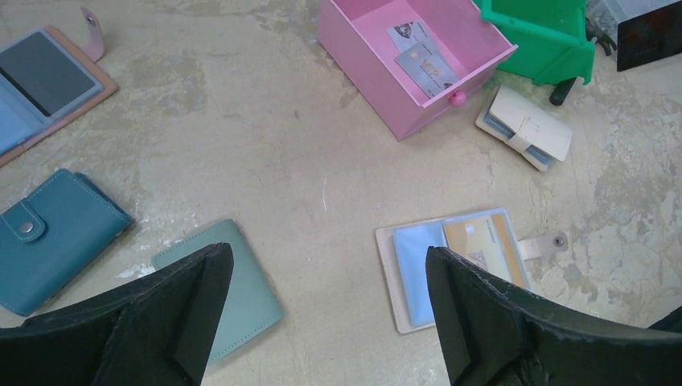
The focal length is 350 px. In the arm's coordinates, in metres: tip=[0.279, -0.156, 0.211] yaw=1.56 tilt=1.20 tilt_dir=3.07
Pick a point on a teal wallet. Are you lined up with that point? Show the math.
Teal wallet: at (63, 224)
Going straight down, the gripper lands at: (304, 292)
Offset right in the picture ≈ -0.209 m
Offset up in the picture ≈ 0.049 m
Picture right, in the arm's axes = (cos(yaw), sin(yaw)) = (cos(1.56), sin(1.56)) = (0.011, 1.000)
Picture up, in the arm's axes = (-sin(yaw), cos(yaw)) = (-1.000, 0.011)
Move = offset right × picture right + offset up × picture up = -0.209 × (0.011, 1.000) + 0.049 × (-1.000, 0.011) = (-0.051, -0.208) m
New position = tip + move = (0.279, -0.156) + (-0.051, -0.208) = (0.228, -0.364) m
Distance to move = √((-0.051)² + (-0.208)²) = 0.214 m
Lined up (within 0.02 m)? 0.214 ≥ 0.02, so no
